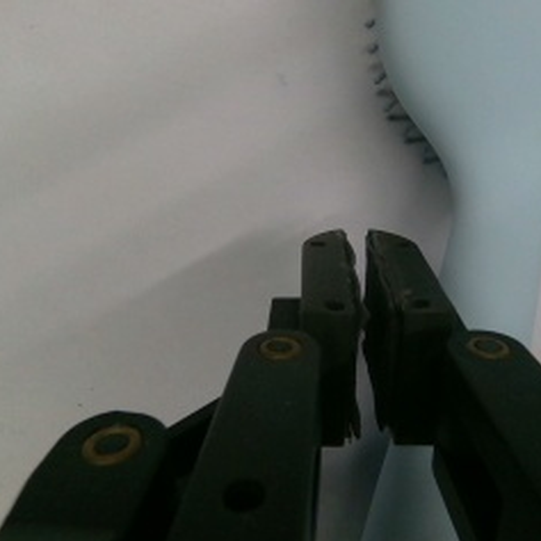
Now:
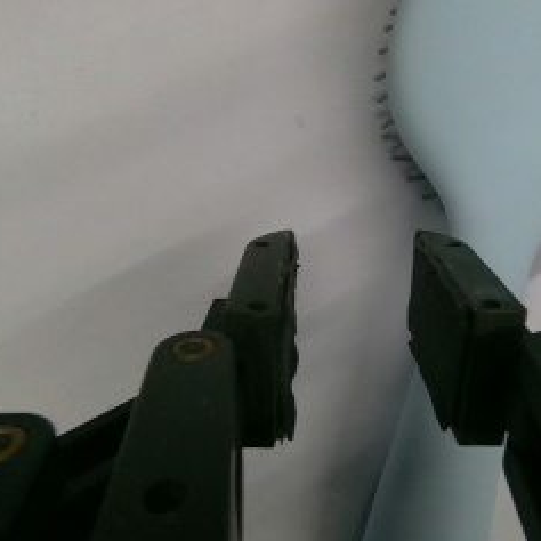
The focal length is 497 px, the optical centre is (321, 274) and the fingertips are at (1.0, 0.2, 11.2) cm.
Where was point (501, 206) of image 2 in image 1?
[512, 171]
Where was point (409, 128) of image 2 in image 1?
[408, 93]
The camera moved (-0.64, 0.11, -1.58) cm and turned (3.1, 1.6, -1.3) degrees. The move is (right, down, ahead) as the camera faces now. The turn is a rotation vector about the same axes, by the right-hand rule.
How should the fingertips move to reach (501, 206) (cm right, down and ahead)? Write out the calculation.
Same point in image 1: (512, 171)
Lens distortion: small
Corrected for the turn = (512, 171) rotated by (-3.1, -1.6, 1.3) degrees = (496, 204)
Shift in x = 496 − 501 = -5 px, too small to triangulate
Depth ≈ 11.8 cm
Right of the camera = (x − centre x) × depth / focal length = (501 − 321) × 11.8 / 497 = 4.3 cm
Down from the camera = (y − centre y) × depth / focal length = (206 − 274) × 11.8 / 497 = -1.6 cm
Offset = (right, down, depth) − fingertips = (4.3, -1.6, 11.8) − (1.0, 0.2, 11.2) = (3.3, -1.8, 0.6) cm
Is that point where the fingertips would close? maybe
